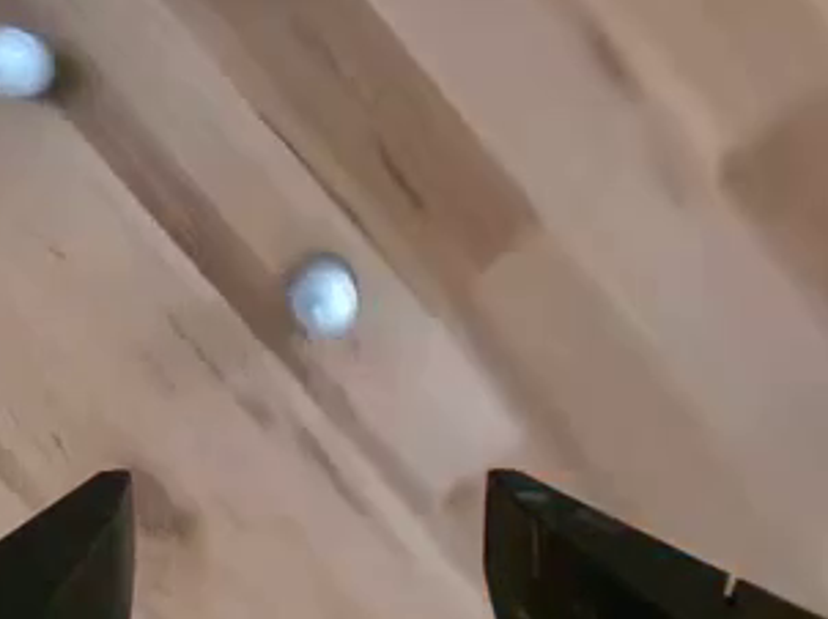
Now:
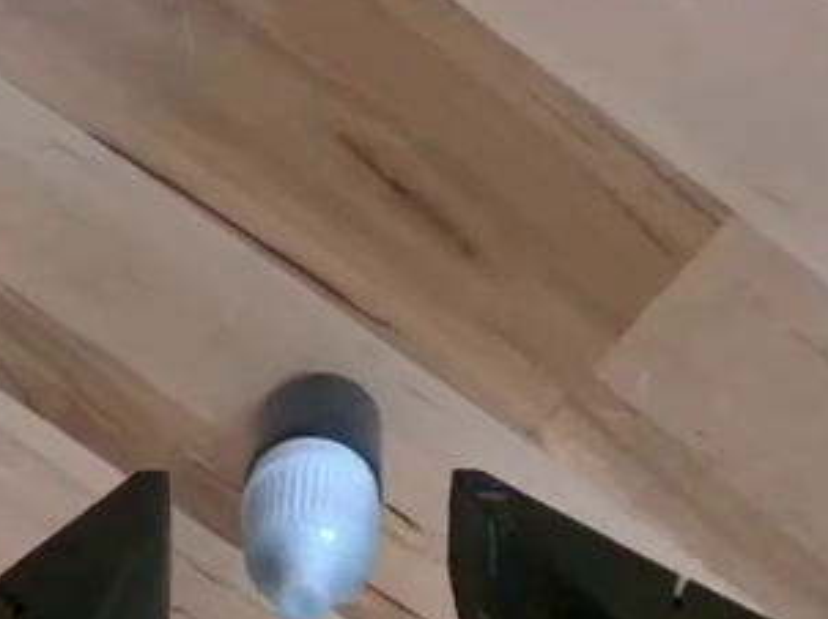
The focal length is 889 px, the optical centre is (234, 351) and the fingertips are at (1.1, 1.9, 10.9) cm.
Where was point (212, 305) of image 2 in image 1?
[286, 205]
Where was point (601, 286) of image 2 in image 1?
[481, 245]
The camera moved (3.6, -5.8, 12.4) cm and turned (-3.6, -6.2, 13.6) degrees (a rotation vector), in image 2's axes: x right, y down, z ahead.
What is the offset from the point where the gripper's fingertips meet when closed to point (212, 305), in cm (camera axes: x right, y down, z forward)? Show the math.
Match in image 1: (286, 205)
Lens distortion: small
With the camera's turn undone = (286, 205) rotated by (3.6, 6.2, -13.6) degrees = (340, 126)
Shift in y = 126 - 305 = -179 px
Pixels from centre = 126 - 351 = -225 px
Depth = (focal length * move down - pixels from centre * move ahead) / shift = (889 * (-5.8) - (-225) * 12.4) / (-179) = (-5156.2 - (-2790)) / (-179) = -2366.2 / (-179) = 13.2 cm
Right of the camera = (x - centre x) * depth / focal length = (212 - 234) * 13.2 / 889 = -0.3 cm
Down from the camera = (y - centre y) * depth / focal length = (305 - 351) * 13.2 / 889 = -0.7 cm
Offset = (right, down, depth) - fingertips = (-0.3, -0.7, 13.2) - (1.1, 1.9, 10.9) = (-1.4, -2.6, 2.3) cm
Would closing now pinch that exact spot? no
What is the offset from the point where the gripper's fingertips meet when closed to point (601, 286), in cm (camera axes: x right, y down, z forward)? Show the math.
Match in image 1: (481, 245)
Lens distortion: small
With the camera's turn undone = (481, 245) rotated by (3.6, 6.2, -13.6) degrees = (550, 114)
Shift in y = 114 - 286 = -172 px
Pixels from centre = 114 - 351 = -237 px
Depth = (focal length * move down - pixels from centre * move ahead) / shift = (889 * (-5.8) - (-237) * 12.4) / (-172) = (-5156.2 - (-2938.8)) / (-172) = -2217.4 / (-172) = 12.9 cm
Right of the camera = (x - centre x) * depth / focal length = (601 - 234) * 12.9 / 889 = 5.3 cm
Down from the camera = (y - centre y) * depth / focal length = (286 - 351) * 12.9 / 889 = -0.9 cm
Offset = (right, down, depth) - fingertips = (5.3, -0.9, 12.9) - (1.1, 1.9, 10.9) = (4.2, -2.8, 2.0) cm
Would closing now pinch that exact spot? no
